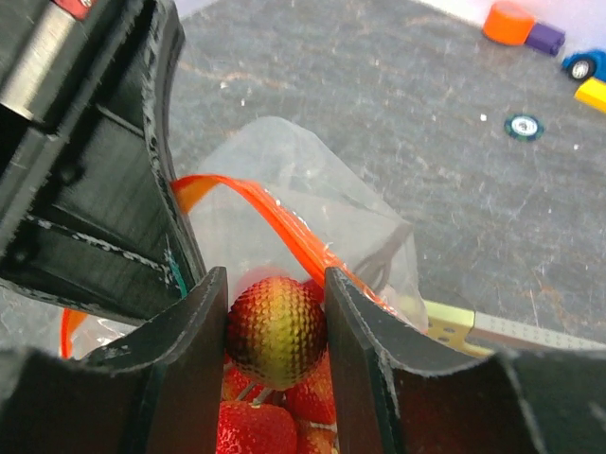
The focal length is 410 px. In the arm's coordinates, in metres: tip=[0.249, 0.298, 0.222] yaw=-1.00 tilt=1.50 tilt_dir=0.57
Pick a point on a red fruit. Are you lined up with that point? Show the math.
Red fruit: pixel (276, 317)
Where the gripper would land if it went straight down: (303, 403)
Offset right in the image ≈ 0.000 m
Offset up in the image ≈ -0.022 m (measured in the arm's xy plane; from this camera angle, the point appears above the landing spot)
Image right, in the arm's axes = (cos(yaw), sin(yaw)) = (cos(-1.00), sin(-1.00)) = (0.540, -0.841)
Image up, in the arm's axes = (-sin(yaw), cos(yaw)) = (0.841, 0.540)
Move = offset right × image right + offset up × image up = 0.000 × (0.540, -0.841) + (-0.022) × (0.841, 0.540) = (-0.019, -0.012) m
Goal = tip + move = (0.249, 0.298) + (-0.019, -0.012) = (0.230, 0.286) m
Length of the move = √((-0.019)² + (-0.012)²) = 0.022 m
Lined up (within 0.02 m)? 0.022 ≥ 0.02, so no
